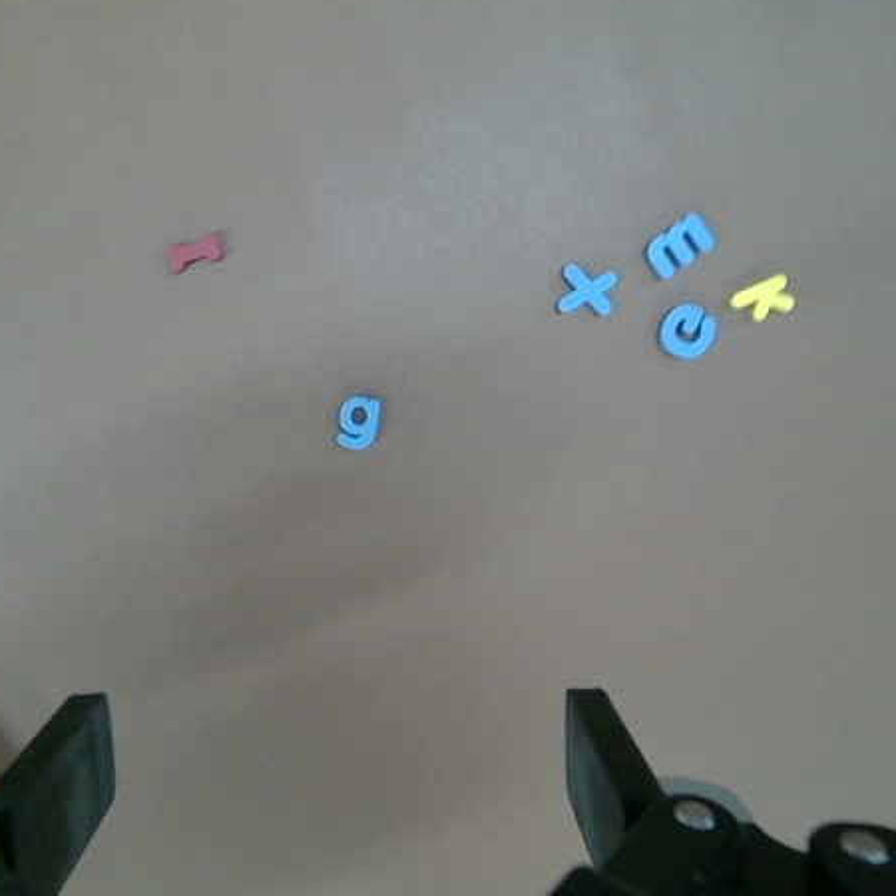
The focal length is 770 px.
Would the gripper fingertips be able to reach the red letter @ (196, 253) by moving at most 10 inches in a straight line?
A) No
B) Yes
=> A) No
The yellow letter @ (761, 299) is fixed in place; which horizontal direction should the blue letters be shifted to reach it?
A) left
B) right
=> B) right
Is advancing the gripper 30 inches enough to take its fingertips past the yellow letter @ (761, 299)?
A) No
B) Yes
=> B) Yes
